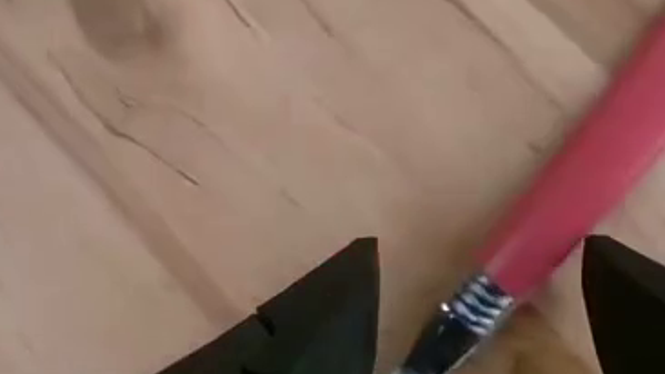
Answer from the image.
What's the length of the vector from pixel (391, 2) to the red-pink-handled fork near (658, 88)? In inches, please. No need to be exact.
2
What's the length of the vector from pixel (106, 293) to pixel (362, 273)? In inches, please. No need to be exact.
3
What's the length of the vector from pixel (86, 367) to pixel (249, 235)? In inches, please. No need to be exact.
2
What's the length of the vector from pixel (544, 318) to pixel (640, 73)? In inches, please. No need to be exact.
2
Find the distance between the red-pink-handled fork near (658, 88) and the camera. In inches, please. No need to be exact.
4
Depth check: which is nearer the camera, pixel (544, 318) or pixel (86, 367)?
pixel (544, 318)
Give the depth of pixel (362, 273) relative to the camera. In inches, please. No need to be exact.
4
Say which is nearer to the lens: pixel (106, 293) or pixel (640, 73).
pixel (640, 73)
